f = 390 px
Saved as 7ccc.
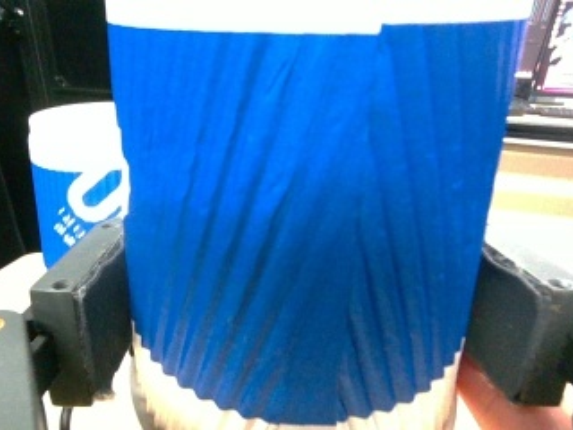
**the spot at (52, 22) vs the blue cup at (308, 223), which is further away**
The spot at (52, 22)

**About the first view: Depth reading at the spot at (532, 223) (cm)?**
145.2 centimeters

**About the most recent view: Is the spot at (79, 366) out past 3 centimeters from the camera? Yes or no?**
Yes

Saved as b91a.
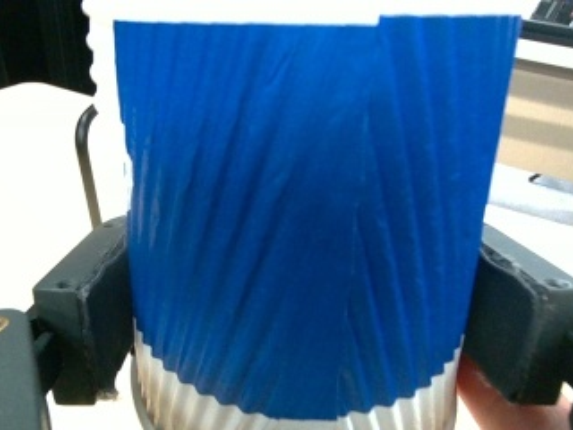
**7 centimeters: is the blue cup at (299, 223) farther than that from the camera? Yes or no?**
No

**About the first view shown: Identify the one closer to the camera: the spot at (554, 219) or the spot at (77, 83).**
The spot at (77, 83)

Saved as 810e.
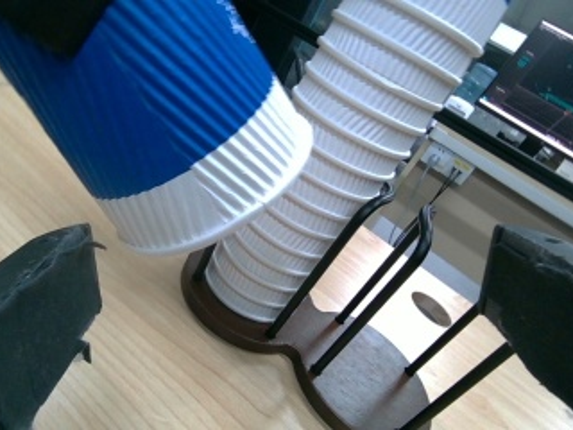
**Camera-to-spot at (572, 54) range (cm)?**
153.3 centimeters

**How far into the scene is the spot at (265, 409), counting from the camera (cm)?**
22.9 centimeters

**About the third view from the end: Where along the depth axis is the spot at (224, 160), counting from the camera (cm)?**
4.8 centimeters

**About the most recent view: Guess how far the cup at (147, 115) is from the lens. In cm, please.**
8.3 centimeters

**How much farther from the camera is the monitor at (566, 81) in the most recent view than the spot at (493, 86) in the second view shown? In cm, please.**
150.6 centimeters

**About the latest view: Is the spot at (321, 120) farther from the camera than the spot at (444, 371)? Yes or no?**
No

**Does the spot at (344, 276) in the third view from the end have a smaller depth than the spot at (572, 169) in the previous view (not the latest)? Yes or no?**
Yes

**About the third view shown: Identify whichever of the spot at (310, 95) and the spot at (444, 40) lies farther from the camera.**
The spot at (310, 95)

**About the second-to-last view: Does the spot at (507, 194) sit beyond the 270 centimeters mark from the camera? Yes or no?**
No

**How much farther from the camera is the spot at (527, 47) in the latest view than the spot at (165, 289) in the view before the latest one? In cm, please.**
152.1 centimeters

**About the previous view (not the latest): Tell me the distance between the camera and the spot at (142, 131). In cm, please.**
5.2 centimeters

